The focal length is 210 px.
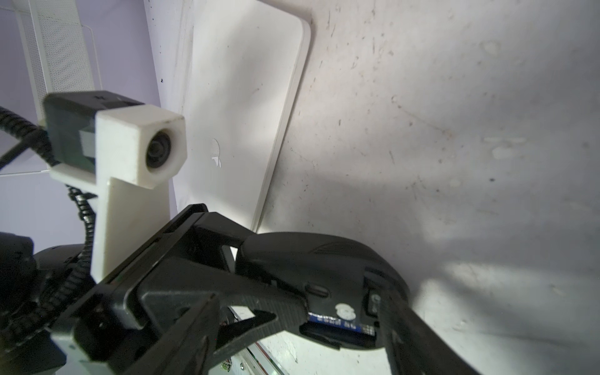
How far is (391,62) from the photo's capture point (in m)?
0.101

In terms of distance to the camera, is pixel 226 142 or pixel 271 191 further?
pixel 226 142

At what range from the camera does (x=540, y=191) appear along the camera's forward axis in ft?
0.235

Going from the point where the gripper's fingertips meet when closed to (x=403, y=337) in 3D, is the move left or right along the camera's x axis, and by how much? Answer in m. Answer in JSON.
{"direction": "right", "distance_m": 0.038}

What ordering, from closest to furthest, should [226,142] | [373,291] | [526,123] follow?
1. [526,123]
2. [373,291]
3. [226,142]

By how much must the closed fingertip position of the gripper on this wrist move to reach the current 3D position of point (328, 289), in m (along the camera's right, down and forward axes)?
(0.015, -0.002, 0.008)

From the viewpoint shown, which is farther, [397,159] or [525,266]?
[397,159]

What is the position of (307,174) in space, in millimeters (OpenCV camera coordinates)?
(9, -6, 158)

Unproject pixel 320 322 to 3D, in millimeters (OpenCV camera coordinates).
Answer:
(13, 71, 116)

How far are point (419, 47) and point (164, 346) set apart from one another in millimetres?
141

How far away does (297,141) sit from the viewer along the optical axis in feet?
0.528

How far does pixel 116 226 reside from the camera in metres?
0.105

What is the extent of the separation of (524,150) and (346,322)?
10.1cm

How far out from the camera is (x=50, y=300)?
115mm

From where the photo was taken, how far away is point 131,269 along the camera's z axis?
0.110 metres

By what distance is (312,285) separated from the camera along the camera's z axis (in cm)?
10.5

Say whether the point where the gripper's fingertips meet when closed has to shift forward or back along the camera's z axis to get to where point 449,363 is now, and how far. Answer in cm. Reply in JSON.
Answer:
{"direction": "back", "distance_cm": 3.8}

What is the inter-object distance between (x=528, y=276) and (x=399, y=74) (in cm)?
9.0

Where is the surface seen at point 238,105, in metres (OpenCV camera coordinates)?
(-0.054, -0.068, 0.199)

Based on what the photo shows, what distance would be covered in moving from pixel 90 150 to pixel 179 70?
375 millimetres

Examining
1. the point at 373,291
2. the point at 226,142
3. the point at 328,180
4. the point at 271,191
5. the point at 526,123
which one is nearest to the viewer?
the point at 526,123

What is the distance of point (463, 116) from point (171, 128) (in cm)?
13.1

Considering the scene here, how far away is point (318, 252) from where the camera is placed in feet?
0.346

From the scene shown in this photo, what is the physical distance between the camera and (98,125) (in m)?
0.086

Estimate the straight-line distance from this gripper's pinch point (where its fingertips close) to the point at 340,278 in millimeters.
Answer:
22

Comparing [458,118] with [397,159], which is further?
[397,159]

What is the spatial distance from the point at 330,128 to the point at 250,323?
0.388 ft
